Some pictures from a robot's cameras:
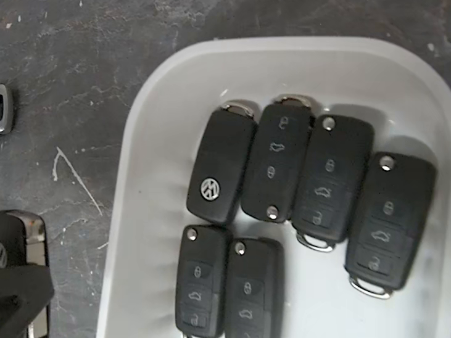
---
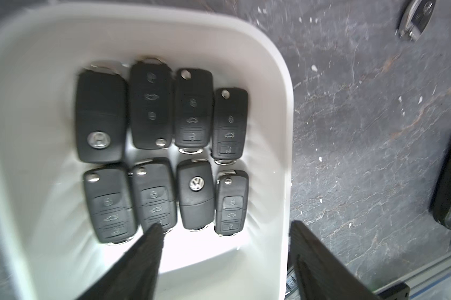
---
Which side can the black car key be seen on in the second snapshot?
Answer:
left
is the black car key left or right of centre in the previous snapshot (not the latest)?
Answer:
right
